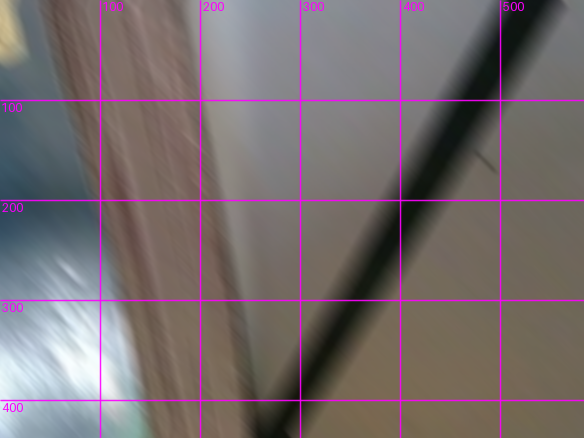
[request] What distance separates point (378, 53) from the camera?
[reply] 73 mm.
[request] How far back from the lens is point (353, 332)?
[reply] 82 mm.
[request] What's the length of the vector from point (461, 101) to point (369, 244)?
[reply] 17 mm.
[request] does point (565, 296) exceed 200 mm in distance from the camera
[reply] No.
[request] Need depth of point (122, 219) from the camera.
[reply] 82 mm.
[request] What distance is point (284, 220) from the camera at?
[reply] 85 mm.
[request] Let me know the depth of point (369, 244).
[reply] 78 mm.
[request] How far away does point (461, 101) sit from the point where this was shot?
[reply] 69 mm.
